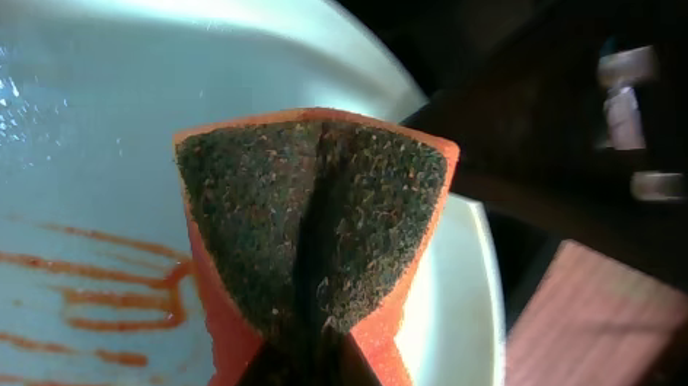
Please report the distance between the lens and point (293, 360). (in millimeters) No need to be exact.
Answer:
77 mm
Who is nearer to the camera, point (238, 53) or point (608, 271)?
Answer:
point (238, 53)
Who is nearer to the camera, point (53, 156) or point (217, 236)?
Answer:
point (217, 236)
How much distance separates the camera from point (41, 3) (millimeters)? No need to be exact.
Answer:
107 mm
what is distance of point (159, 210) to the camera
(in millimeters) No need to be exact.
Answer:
121 mm
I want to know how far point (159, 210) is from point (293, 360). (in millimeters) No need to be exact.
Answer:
64 mm
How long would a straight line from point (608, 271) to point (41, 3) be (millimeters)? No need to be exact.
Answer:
212 mm
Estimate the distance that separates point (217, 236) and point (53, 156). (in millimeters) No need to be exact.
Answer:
61 mm
